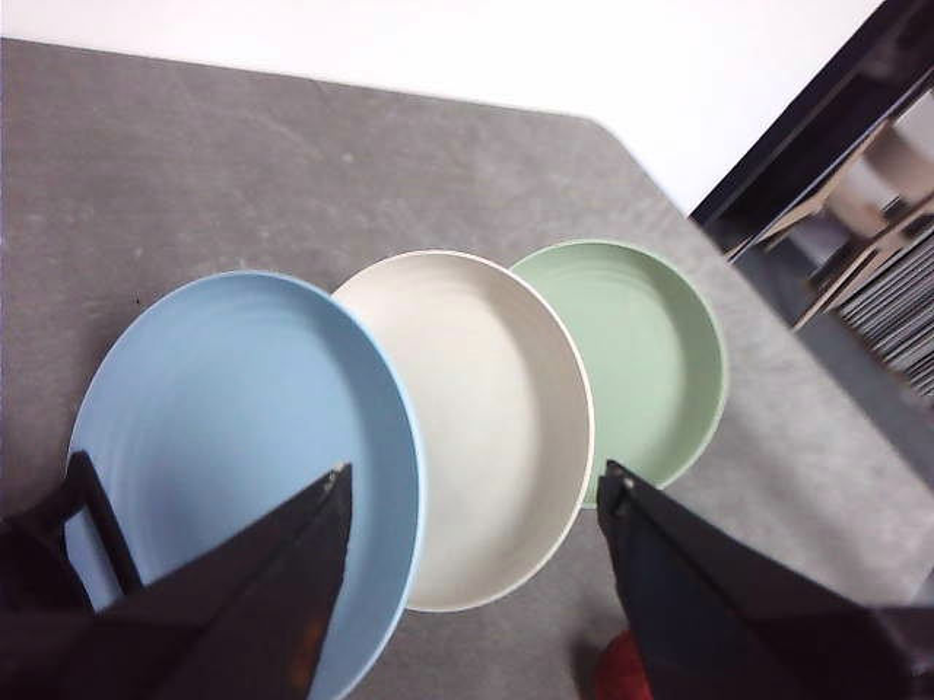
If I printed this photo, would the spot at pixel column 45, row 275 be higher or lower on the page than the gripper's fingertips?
The spot at pixel column 45, row 275 is higher in the photo.
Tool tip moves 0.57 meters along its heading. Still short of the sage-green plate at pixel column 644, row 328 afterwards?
No.
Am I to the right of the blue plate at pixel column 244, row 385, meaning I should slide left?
Yes.
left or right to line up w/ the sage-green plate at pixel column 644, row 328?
Confirmed: right.
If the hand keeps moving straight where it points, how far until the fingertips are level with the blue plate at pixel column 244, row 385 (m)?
Still 0.187 meters.
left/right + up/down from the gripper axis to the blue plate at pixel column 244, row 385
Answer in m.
The alignment correction needed for the blue plate at pixel column 244, row 385 in the end effector's frame is 0.116 meters left and 0.060 meters down.
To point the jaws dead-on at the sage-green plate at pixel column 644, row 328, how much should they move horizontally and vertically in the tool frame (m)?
The gripper should go 0.127 meters right and 0.090 meters down.
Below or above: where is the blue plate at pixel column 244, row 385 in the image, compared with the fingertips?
The blue plate at pixel column 244, row 385 appears above the fingertips in the image.
